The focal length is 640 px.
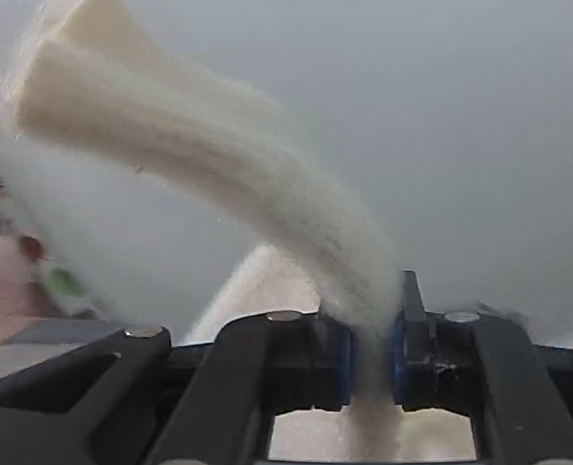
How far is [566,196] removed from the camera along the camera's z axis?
1542mm

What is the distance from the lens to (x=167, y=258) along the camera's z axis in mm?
1803

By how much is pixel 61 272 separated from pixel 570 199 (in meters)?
1.46

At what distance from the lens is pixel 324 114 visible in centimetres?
160.7

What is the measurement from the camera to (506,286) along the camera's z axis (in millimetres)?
1638

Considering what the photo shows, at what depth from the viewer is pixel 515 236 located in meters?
1.60

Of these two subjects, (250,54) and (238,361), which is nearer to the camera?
(238,361)

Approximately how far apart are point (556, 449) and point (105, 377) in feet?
0.20

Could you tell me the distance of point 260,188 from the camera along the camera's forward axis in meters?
0.10

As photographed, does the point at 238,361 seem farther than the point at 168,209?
No

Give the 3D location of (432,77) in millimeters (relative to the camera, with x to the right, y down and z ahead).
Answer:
(361, -384, 1530)

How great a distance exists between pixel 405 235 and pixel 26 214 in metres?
1.13

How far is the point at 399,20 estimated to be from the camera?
150.8cm

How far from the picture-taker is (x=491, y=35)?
147.3cm

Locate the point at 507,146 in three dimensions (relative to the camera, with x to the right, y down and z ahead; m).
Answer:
(0.557, -0.211, 1.539)

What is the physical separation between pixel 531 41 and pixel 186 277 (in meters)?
1.13

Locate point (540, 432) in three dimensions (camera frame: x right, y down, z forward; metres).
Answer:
(0.029, 0.024, 0.068)

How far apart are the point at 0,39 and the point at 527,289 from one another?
65.90 inches

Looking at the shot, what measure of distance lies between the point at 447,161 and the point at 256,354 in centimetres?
155.1

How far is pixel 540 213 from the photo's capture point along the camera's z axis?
1.57 metres
